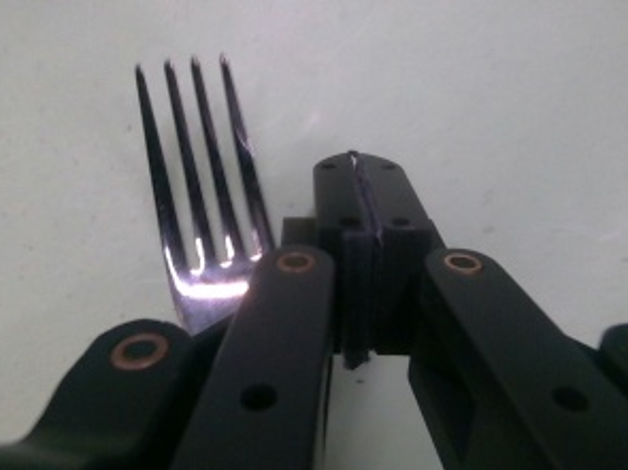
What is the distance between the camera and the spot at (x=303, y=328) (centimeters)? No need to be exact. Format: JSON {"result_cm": 6}
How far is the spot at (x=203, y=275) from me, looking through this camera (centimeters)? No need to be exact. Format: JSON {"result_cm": 10}
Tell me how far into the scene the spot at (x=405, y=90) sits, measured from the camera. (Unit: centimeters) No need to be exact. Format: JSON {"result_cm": 12}
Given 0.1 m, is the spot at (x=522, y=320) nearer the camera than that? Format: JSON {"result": true}
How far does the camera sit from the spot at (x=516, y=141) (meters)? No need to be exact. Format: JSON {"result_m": 0.12}
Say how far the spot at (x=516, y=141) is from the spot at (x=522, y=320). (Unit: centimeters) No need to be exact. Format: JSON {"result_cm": 7}
